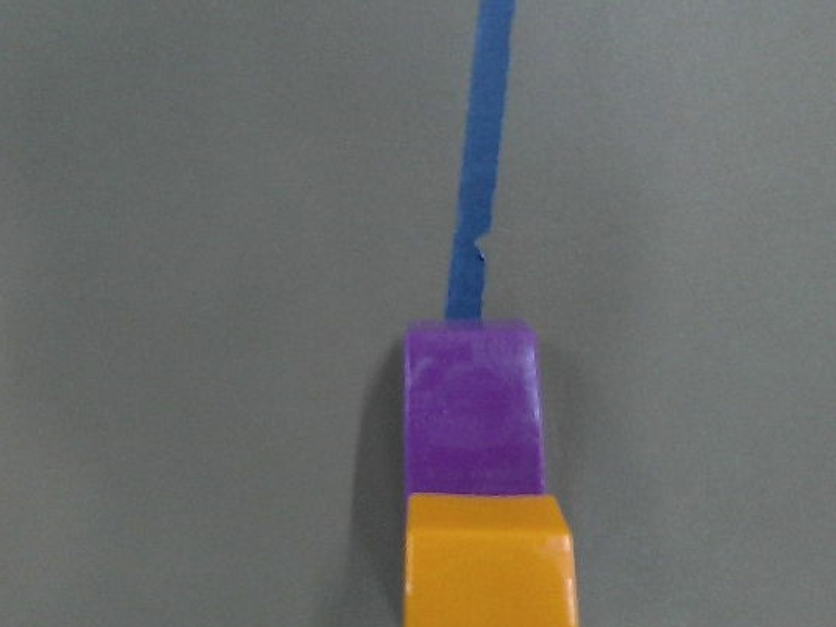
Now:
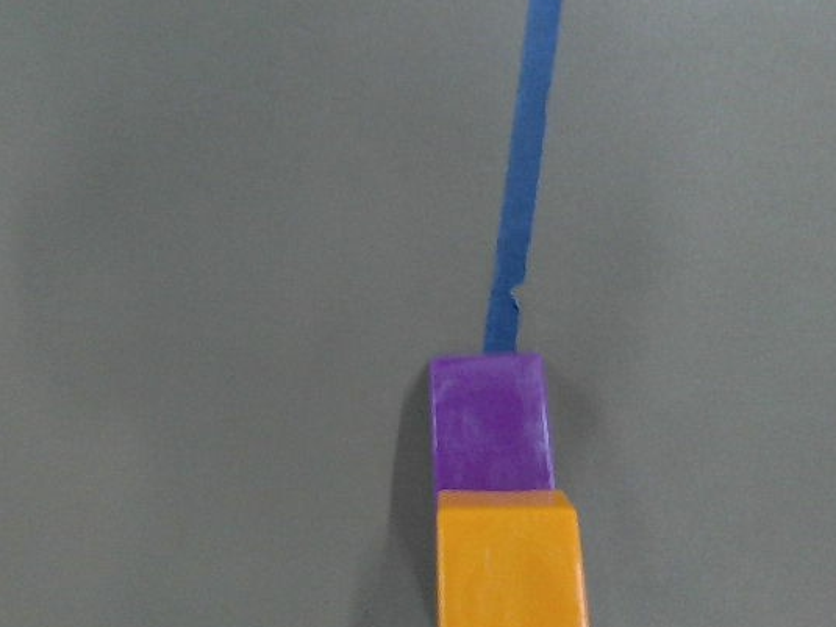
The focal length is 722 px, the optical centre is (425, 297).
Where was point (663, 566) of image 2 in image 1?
[646, 536]
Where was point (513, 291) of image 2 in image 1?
[477, 241]
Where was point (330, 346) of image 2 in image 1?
[277, 307]
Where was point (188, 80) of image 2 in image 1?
[108, 13]
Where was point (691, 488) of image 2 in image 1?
[675, 450]
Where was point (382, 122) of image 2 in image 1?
[328, 57]
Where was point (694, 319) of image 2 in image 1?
[675, 267]
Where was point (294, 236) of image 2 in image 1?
[234, 186]
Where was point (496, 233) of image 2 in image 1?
[457, 178]
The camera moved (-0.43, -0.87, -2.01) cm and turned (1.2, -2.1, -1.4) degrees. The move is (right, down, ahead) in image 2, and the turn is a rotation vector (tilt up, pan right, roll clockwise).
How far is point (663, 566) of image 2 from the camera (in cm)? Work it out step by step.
Same point in image 1: (646, 536)
Lens distortion: small
With the camera's turn undone = (646, 536) rotated by (-1.2, 2.1, 1.4) degrees = (671, 562)
Disparity in x = 671 − 663 = 8 px, too small to triangulate
Estimated depth ≈ 21.4 cm
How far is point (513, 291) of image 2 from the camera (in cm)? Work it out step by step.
Same point in image 1: (477, 241)
Lens distortion: small
With the camera's turn undone = (477, 241) rotated by (-1.2, 2.1, 1.4) degrees = (505, 258)
Disparity in y = 258 − 291 = -33 px
Pixels from centre = 258 − 297 = -39 px
Depth = (focal length × move down − pixels from centre × move ahead) ÷ disparity = (722 × (-0.87) − (-39) × (-2.01)) ÷ (-33) = (-628.14 − 78.39) ÷ (-33) = -706.53 ÷ (-33) = 21.4 cm
